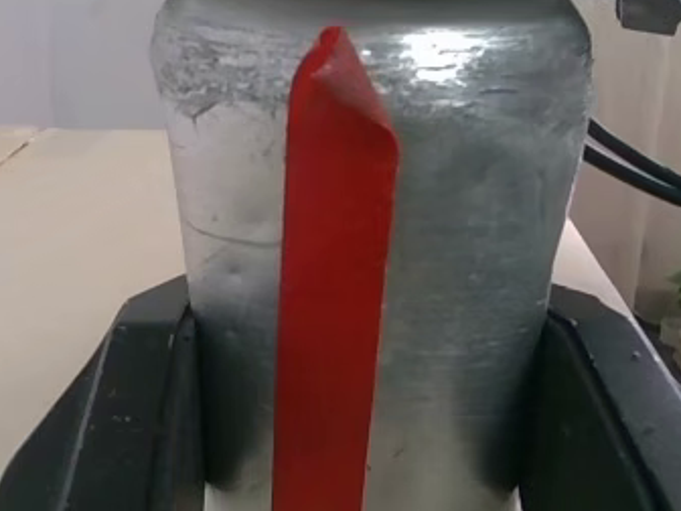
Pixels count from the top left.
The distance separating the spot at (309,394) and the silvery jar @ (367,355) is roughly 0.7 centimeters.
The distance from the camera to the spot at (175,124) is 7.4 centimeters.
In camera coordinates, the silvery jar @ (367,355) has a depth of 7.1 centimeters.
The spot at (260,138) is at a depth of 6.8 centimeters.
The spot at (309,394) is at a depth of 7.2 centimeters.
The distance from the camera to the spot at (521,65) is 6.7 centimeters.
